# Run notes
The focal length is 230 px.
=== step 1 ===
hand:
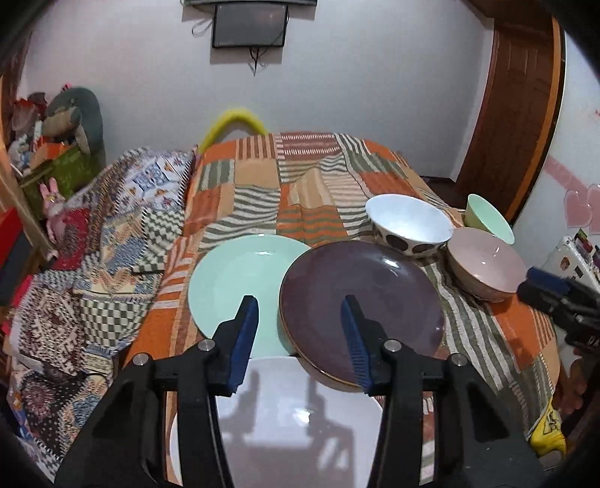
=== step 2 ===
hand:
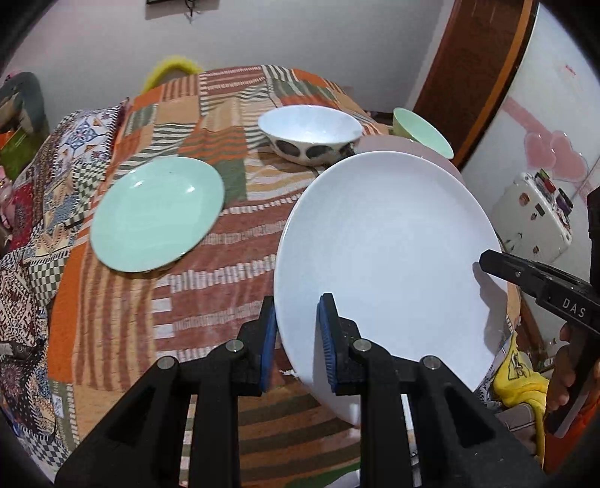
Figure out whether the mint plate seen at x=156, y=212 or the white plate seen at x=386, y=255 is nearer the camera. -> the white plate
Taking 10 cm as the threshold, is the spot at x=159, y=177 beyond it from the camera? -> yep
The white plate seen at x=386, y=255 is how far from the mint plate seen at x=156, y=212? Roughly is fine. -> 26 cm
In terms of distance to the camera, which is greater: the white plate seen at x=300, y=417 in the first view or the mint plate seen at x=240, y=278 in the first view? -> the mint plate
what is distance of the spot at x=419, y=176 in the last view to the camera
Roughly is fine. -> 16 cm
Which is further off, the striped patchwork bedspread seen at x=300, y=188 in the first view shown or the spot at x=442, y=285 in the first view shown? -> the striped patchwork bedspread seen at x=300, y=188 in the first view shown
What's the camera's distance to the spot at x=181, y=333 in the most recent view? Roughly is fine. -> 17 cm
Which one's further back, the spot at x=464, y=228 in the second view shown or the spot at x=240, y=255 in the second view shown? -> the spot at x=240, y=255 in the second view shown
